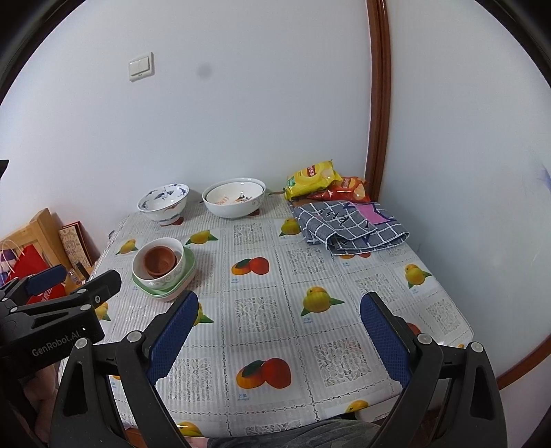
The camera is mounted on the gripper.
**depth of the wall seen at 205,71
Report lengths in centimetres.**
48

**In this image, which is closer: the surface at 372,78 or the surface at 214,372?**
surface at 214,372

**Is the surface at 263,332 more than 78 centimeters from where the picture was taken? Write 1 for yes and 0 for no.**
0

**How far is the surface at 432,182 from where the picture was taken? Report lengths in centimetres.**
50

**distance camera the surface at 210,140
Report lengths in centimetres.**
62

